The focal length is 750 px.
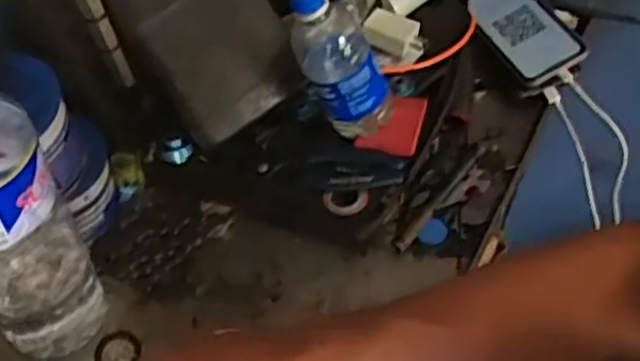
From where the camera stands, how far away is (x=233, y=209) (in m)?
0.738

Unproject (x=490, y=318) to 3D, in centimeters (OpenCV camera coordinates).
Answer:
(9.4, 7.7, 42.9)

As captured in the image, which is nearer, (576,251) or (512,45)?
(576,251)

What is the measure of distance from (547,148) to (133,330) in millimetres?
549

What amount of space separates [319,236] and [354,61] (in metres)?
0.168

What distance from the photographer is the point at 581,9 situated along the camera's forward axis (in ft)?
2.880

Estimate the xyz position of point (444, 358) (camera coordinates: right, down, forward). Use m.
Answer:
(0.067, 0.097, 0.419)

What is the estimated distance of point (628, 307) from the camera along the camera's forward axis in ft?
1.463

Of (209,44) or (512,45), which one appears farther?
(512,45)

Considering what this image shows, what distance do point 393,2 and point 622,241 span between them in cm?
43.3

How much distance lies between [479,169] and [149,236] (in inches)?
12.98

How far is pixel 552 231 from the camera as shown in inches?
43.38

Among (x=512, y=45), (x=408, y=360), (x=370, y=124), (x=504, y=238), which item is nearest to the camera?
(x=408, y=360)

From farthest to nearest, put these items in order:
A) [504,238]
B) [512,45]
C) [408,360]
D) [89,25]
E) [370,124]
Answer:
[504,238], [512,45], [370,124], [89,25], [408,360]

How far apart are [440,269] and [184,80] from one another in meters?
0.295

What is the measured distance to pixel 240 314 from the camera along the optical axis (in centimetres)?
68.2

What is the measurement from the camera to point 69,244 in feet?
2.203

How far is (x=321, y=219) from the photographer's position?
697 mm

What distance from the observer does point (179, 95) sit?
2.286 feet

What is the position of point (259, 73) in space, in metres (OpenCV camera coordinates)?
(-0.058, -0.103, 0.716)

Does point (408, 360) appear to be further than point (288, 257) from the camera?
No

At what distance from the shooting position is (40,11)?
2.061ft

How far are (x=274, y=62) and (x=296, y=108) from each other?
0.053 m
